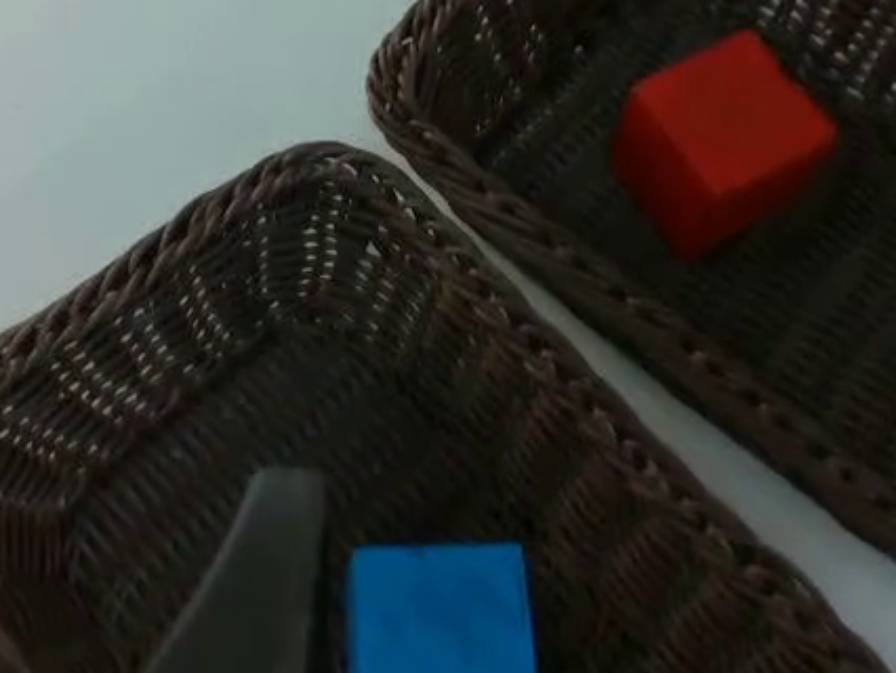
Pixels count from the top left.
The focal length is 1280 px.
Query: How far should the jaws open to grab the red cube located at (726, 135)? I need it in cm. Tell me briefly.
Result: Just about 6.5 cm.
Query: Say the depth of the blue cube located at (440, 610). I need it in cm. Tell me briefly.
Result: About 35.8 cm from the camera.
